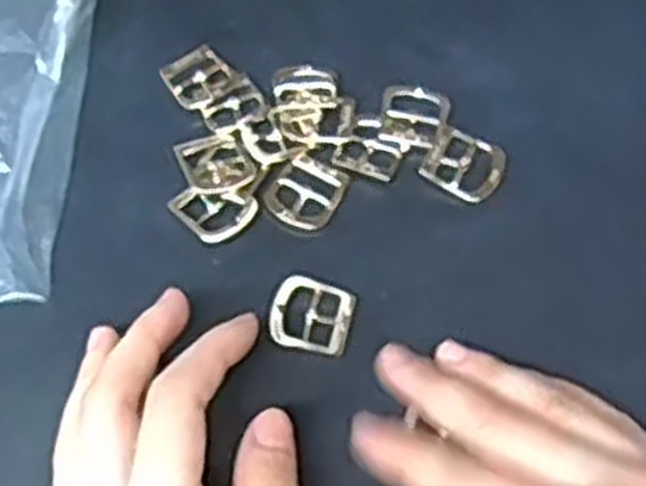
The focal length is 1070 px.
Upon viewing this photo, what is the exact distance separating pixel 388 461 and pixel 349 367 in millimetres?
41

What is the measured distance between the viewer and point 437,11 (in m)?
0.43

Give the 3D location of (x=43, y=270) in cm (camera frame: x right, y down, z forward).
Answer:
(-10.0, 1.0, 37.9)

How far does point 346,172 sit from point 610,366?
0.12 meters

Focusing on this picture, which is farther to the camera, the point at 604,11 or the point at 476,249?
the point at 604,11

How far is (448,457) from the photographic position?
32.4 centimetres

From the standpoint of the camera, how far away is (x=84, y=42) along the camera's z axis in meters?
0.42

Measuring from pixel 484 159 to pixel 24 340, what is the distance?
176 millimetres

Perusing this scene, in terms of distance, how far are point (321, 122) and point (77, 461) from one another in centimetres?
15.7

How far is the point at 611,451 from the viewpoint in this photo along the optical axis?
31.8 cm

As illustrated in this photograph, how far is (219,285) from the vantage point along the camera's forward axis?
1.230 ft

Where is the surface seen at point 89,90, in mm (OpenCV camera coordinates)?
(-92, -60, 414)

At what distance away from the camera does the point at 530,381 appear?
34.2 centimetres

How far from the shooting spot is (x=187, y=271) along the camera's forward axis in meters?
0.38

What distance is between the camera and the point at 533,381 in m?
0.34

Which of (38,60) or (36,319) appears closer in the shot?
(36,319)

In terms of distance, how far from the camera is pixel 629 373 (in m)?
0.36

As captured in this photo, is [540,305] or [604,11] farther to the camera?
[604,11]

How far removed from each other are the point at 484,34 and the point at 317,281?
125 millimetres

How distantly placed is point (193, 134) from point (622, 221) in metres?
0.16

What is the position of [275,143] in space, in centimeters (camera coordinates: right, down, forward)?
(-1.8, -3.8, 39.9)
